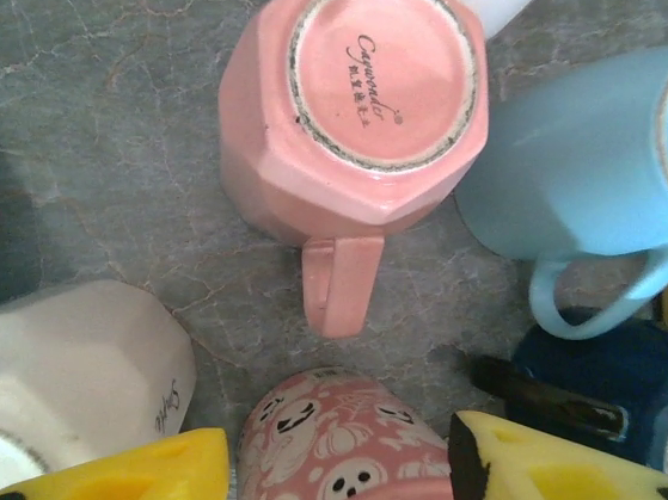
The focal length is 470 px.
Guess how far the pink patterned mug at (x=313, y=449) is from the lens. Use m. It's roughly 0.145 m from the lens.
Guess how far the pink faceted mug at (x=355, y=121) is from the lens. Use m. It's roughly 0.112 m from the lens.
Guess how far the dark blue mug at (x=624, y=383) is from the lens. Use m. It's roughly 0.182 m from the lens.
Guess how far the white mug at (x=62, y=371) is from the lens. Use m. It's roughly 0.109 m from the lens.
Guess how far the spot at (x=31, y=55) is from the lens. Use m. It's roughly 0.194 m from the lens.
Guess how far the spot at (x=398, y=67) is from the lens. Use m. It's roughly 0.114 m from the lens.
